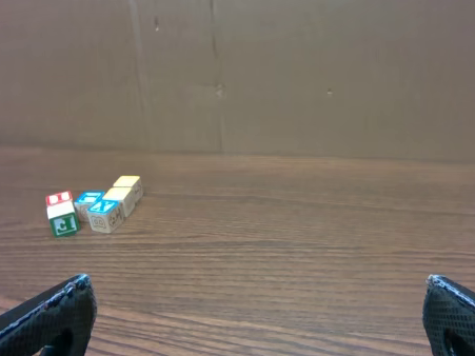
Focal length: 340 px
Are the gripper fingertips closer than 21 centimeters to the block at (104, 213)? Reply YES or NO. NO
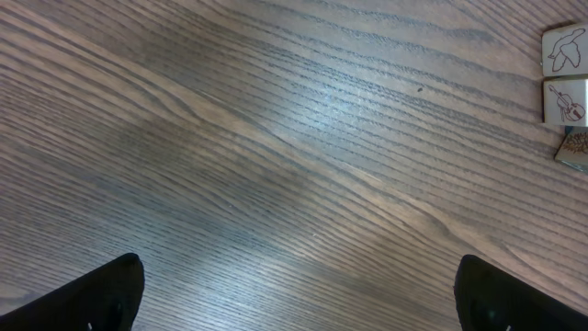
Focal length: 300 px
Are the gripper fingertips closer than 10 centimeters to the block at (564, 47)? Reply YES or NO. NO
